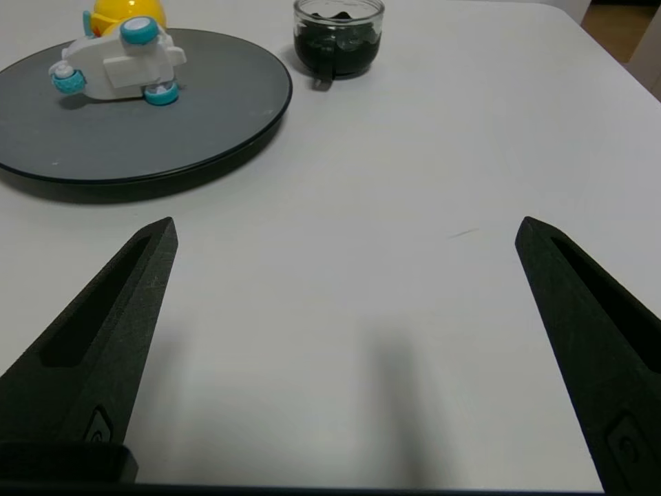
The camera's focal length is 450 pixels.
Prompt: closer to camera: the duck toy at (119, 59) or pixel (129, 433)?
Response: Pixel (129, 433) sits closer.

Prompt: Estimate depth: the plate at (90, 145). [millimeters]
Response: Somewhere near 292mm.

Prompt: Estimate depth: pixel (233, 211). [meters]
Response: Its depth is about 0.265m.

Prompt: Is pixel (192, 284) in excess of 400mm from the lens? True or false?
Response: False.

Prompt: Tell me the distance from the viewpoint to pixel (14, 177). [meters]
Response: Approximately 0.277m.

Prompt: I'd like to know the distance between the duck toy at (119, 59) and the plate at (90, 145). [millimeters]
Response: Straight line: 70mm.

